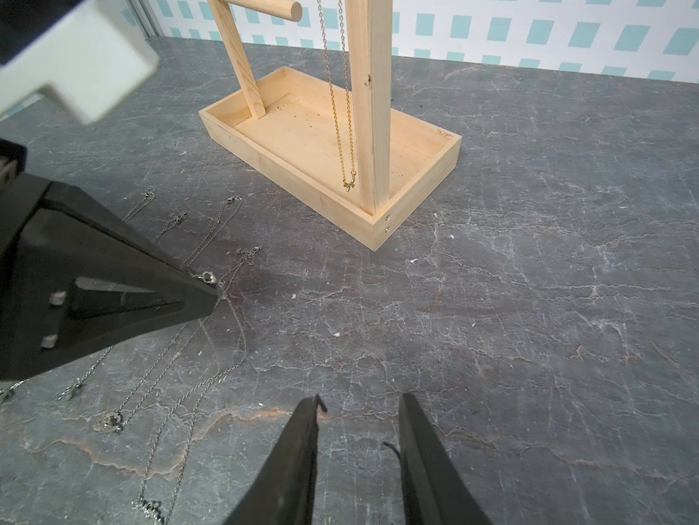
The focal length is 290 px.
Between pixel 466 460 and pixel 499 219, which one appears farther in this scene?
pixel 499 219

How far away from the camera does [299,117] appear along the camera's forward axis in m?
0.430

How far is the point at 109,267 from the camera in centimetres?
12.8

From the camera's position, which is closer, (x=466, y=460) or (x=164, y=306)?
(x=164, y=306)

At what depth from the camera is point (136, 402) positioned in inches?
8.99

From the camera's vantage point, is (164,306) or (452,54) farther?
(452,54)

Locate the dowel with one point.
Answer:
[261,8]

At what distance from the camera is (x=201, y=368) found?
23.9 cm

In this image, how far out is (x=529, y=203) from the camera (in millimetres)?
301

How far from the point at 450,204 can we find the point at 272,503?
0.977ft

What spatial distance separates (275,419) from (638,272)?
320 millimetres

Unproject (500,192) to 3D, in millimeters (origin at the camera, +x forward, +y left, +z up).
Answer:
(313, -165, 71)

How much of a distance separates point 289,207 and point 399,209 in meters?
0.124

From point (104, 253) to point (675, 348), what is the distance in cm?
36.1

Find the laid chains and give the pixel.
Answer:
[109,421]

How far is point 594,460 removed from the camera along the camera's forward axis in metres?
0.182

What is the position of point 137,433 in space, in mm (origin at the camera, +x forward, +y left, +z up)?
(216, 150, -113)

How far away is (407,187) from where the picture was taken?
285 mm

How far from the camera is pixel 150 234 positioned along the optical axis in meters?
0.326
